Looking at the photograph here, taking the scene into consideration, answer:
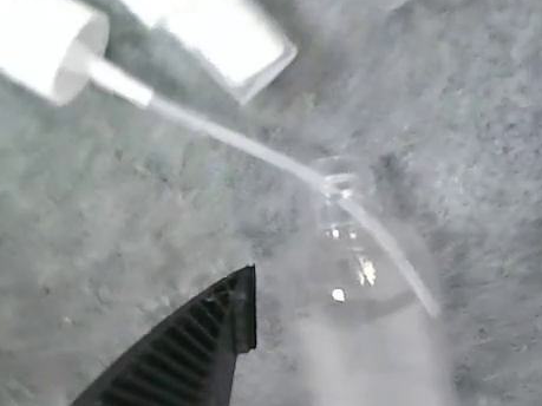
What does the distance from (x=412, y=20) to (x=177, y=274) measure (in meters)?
0.10

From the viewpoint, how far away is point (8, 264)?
16.9 cm

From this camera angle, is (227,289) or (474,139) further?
(474,139)

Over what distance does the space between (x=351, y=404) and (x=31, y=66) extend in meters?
0.14

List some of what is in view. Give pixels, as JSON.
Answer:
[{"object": "clear bottle", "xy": [369, 355]}]

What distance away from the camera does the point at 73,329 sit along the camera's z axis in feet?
0.58

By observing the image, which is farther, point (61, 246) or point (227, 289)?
point (61, 246)

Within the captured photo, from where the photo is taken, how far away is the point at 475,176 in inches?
5.78

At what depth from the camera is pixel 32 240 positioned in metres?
0.17

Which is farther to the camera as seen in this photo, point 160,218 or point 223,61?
point 160,218

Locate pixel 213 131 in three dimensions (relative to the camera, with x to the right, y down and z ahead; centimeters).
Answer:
(-1.6, -2.0, 14.7)

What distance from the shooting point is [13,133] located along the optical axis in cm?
15.3

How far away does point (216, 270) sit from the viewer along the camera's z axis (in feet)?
0.54

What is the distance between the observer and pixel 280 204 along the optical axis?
0.511 ft

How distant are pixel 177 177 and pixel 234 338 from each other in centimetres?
5.5

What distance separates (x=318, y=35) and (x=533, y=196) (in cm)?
7.6

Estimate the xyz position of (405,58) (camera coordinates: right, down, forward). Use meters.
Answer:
(0.035, -0.038, 0.137)

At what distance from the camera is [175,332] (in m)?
0.11
